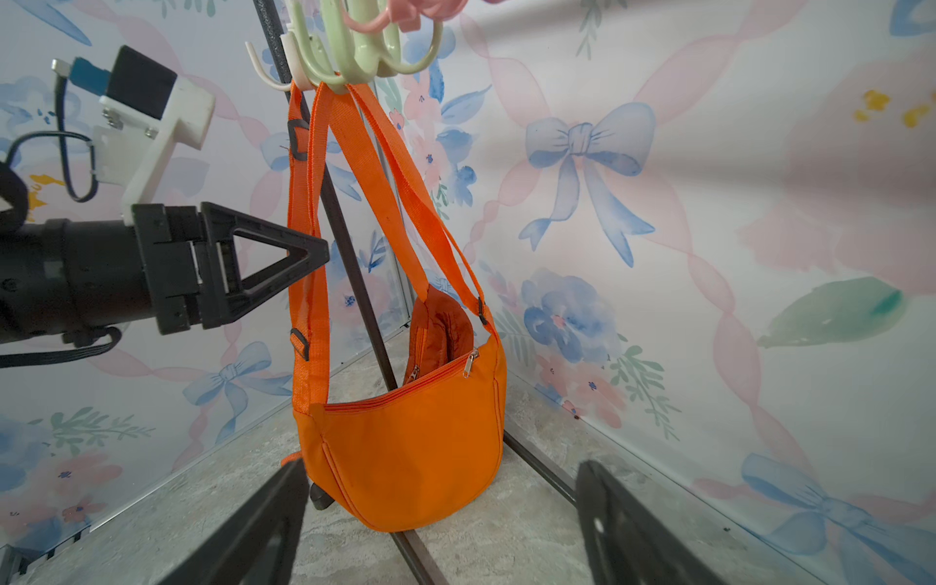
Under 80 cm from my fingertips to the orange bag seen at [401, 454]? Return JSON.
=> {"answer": true}
